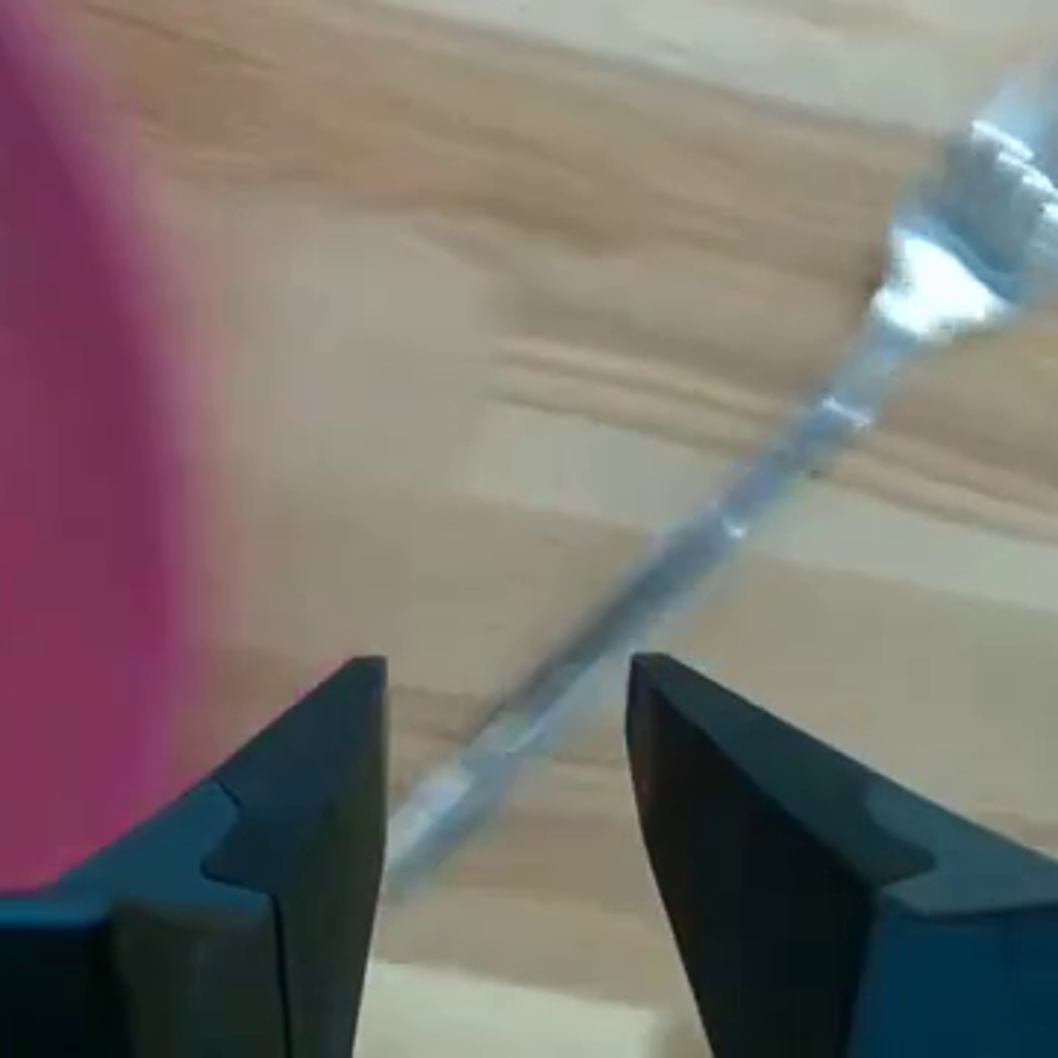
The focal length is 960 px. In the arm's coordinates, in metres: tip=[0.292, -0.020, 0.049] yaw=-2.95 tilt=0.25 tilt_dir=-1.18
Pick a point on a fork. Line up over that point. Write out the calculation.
Fork: at (1003, 221)
Spot straight below the gripper: (497, 592)
Gap right in the image: about 0.087 m
Gap up in the image: about 0.067 m
Image right, in the arm's axes = (cos(yaw), sin(yaw)) = (cos(-2.95), sin(-2.95)) = (-0.982, -0.190)
Image up, in the arm's axes = (-sin(yaw), cos(yaw)) = (0.190, -0.982)
Move = gap right * image right + gap up * image up = 0.087 * (-0.982, -0.190) + 0.067 * (0.190, -0.982) = (-0.073, -0.082) m
New position = tip + move = (0.292, -0.020) + (-0.073, -0.082) = (0.219, -0.102) m
Length of the move = sqrt((-0.073)^2 + (-0.082)^2) = 0.110 m
Lined up before moving (within 0.02 m)? 0.110 >= 0.02, so no
